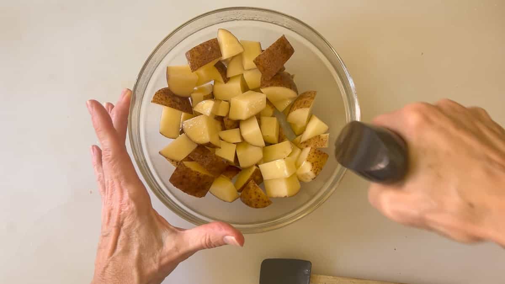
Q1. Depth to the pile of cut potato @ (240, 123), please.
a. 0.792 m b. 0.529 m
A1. b

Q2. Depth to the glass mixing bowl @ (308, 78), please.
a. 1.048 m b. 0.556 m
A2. b

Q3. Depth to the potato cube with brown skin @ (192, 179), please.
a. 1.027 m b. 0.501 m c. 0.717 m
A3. b

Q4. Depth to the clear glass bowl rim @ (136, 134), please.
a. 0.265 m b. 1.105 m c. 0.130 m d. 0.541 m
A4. d

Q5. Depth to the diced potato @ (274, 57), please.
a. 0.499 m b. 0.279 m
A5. a

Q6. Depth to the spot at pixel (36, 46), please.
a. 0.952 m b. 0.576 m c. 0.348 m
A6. b

